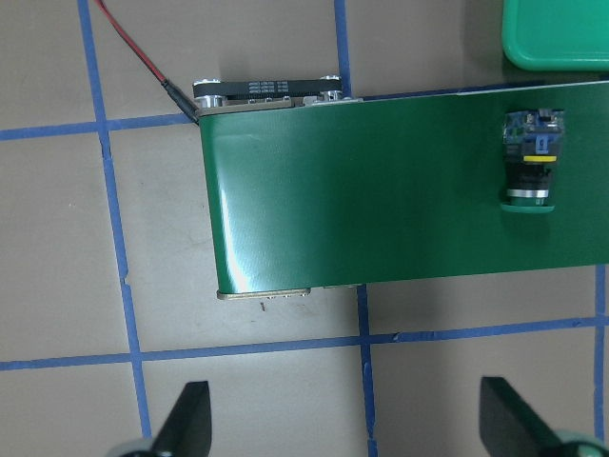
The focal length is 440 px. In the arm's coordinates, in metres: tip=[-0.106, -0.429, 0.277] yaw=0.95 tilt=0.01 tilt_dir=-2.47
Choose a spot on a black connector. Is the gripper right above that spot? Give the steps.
Black connector: pixel (185, 104)
Going straight down, the gripper lands at: (326, 270)
Gap right in the image ≈ -0.129 m
Gap up in the image ≈ 0.150 m
Image right, in the arm's axes = (cos(yaw), sin(yaw)) = (cos(0.95), sin(0.95)) = (0.582, 0.813)
Image up, in the arm's axes = (-sin(yaw), cos(yaw)) = (-0.813, 0.582)
Move = gap right × image right + gap up × image up = -0.129 × (0.582, 0.813) + 0.150 × (-0.813, 0.582) = (-0.197, -0.018) m
Target = tip + move = (-0.106, -0.429) + (-0.197, -0.018) = (-0.303, -0.447) m
Length of the move = √((-0.197)² + (-0.018)²) = 0.198 m
Lined up (within 0.02 m)? 0.198 ≥ 0.02, so no
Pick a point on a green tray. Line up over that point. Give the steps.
Green tray: pixel (557, 33)
Going straight down, the gripper lands at: (326, 270)
Gap right in the image ≈ 0.219 m
Gap up in the image ≈ 0.207 m
Image right, in the arm's axes = (cos(yaw), sin(yaw)) = (cos(0.95), sin(0.95)) = (0.582, 0.813)
Image up, in the arm's axes = (-sin(yaw), cos(yaw)) = (-0.813, 0.582)
Move = gap right × image right + gap up × image up = 0.219 × (0.582, 0.813) + 0.207 × (-0.813, 0.582) = (-0.041, 0.299) m
Target = tip + move = (-0.106, -0.429) + (-0.041, 0.299) = (-0.147, -0.130) m
Length of the move = √((-0.041)² + 0.299²) = 0.302 m
Lined up to begin with (within 0.02 m)? 0.302 ≥ 0.02, so no
